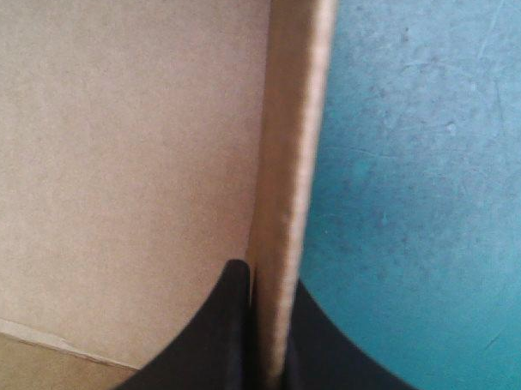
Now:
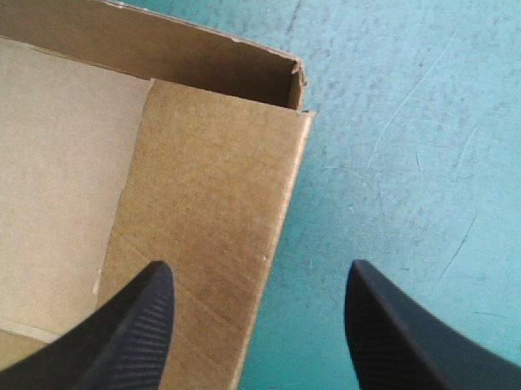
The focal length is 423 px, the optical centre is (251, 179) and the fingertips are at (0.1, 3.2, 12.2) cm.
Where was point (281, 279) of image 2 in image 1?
[341, 242]
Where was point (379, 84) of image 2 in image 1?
out of view
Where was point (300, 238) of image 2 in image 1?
[368, 179]
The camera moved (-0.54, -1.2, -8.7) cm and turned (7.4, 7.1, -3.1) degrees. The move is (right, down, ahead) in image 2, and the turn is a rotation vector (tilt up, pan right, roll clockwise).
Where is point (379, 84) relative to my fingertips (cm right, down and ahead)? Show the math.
Same point in image 1: out of view, so can't triangulate
Estimated depth ≈ 25.3 cm
Right of the camera = (x - centre x) * depth / focal length = (379 - 251) * 25.3 / 423 = 7.7 cm
Down from the camera = (y - centre y) * depth / focal length = (84 - 179) * 25.3 / 423 = -5.7 cm
Offset = (right, down, depth) - fingertips = (7.7, -5.7, 25.3) - (0.1, 3.2, 12.2) = (7.6, -8.9, 13.1) cm
Would closing now pinch that exact spot? no
